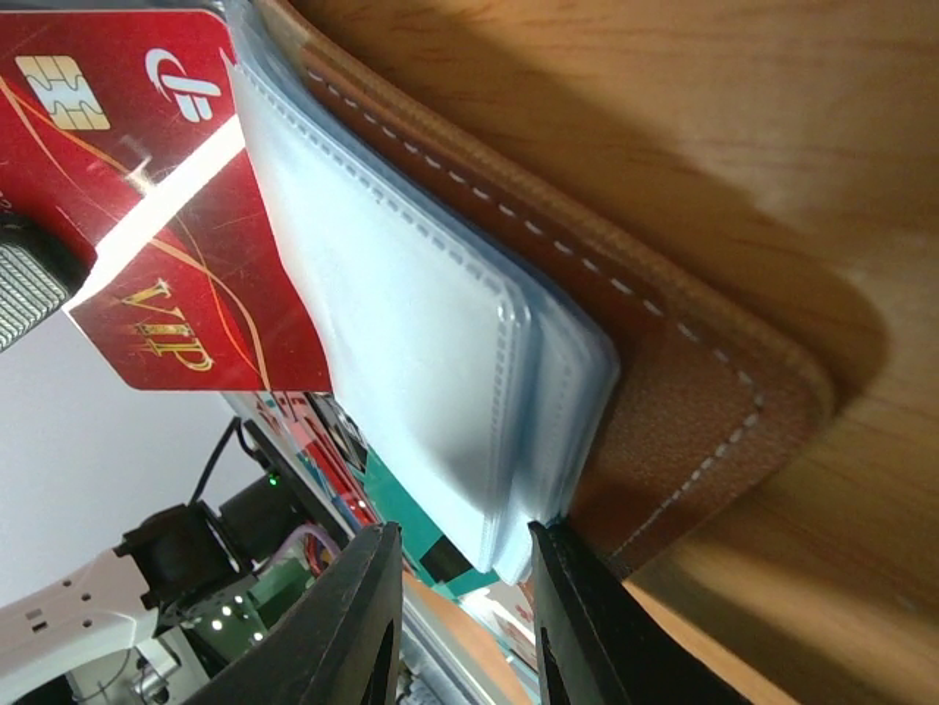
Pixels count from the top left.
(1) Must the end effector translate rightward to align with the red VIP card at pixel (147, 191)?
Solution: no
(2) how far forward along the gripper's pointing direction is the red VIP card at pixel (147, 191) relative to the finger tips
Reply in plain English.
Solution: Projected onto the approach axis, the distance from the fingertips to the red VIP card at pixel (147, 191) comes to 0.025 m.
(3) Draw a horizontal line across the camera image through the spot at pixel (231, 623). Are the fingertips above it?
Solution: Yes.
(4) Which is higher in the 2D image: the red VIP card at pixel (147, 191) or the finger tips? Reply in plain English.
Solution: The red VIP card at pixel (147, 191) is higher in the 2D image.
